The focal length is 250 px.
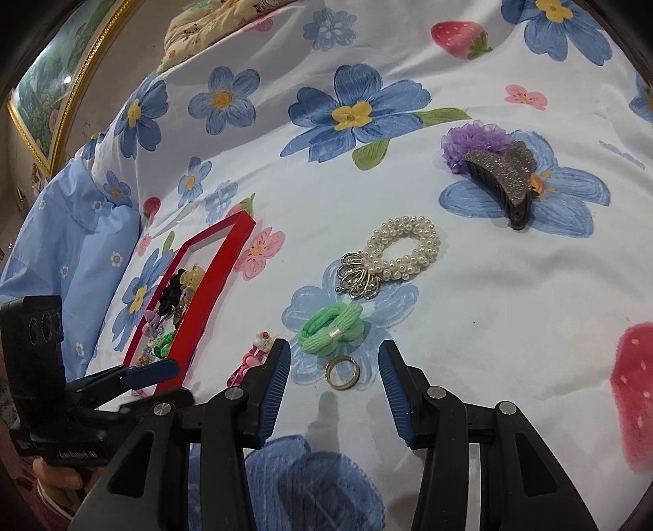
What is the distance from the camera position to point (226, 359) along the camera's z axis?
0.21m

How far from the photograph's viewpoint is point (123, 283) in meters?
0.56

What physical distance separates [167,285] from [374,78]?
555mm

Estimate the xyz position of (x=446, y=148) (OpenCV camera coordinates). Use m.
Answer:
(0.122, -0.141, 0.221)

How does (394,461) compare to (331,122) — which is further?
(331,122)

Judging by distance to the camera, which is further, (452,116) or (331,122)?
(331,122)

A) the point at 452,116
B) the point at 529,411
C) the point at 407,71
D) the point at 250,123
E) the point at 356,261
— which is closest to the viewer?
the point at 529,411

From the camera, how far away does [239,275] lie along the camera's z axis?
289 mm

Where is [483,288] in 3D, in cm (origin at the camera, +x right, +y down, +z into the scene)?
(9.8, 0.5, 14.1)

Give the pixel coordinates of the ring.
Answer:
(343, 373)

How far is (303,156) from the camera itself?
376 mm

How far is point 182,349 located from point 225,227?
21.8 centimetres

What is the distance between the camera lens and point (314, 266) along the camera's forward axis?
232 mm

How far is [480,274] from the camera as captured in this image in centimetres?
14.6

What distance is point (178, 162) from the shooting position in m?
0.52

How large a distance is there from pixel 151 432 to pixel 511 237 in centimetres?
22.2

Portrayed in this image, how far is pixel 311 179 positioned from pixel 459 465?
34.0cm

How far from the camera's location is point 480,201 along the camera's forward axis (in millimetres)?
181
